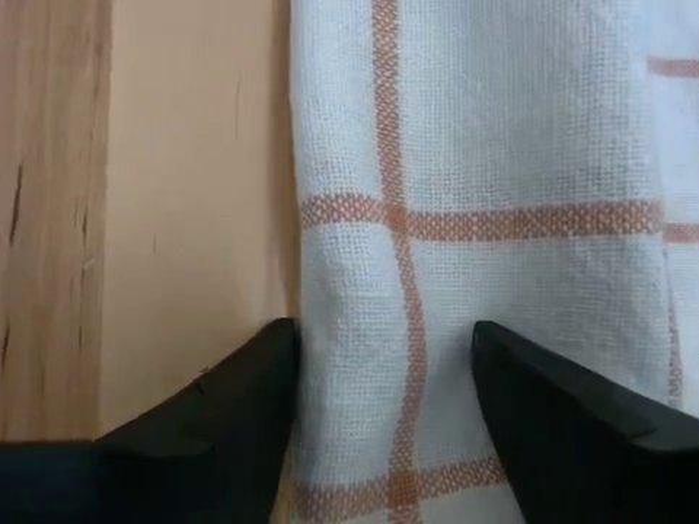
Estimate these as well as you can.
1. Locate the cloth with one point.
(385,335)
